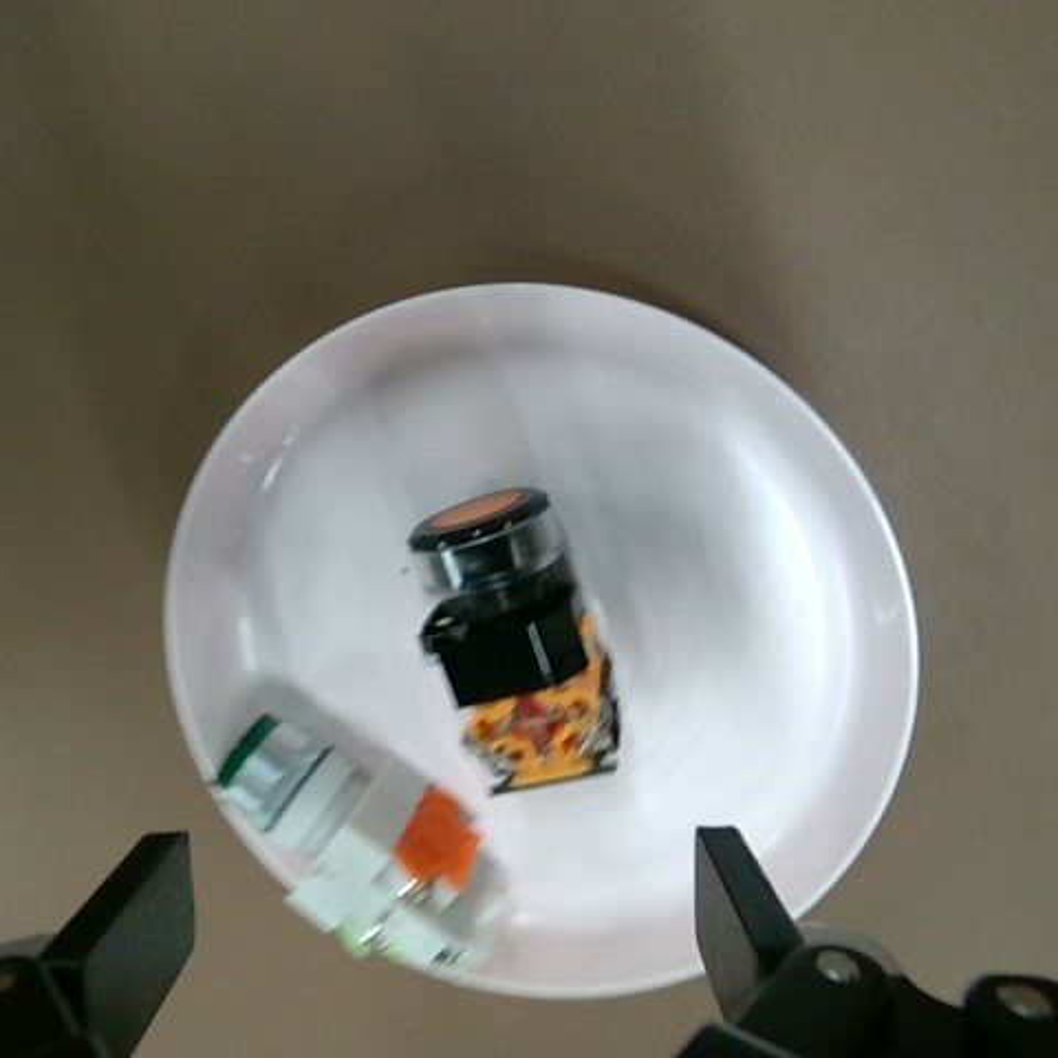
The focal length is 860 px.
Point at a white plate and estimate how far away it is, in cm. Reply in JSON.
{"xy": [737, 552], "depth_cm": 20.4}
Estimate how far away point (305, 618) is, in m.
0.23
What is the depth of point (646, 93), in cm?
18.8
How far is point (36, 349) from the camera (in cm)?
23.2
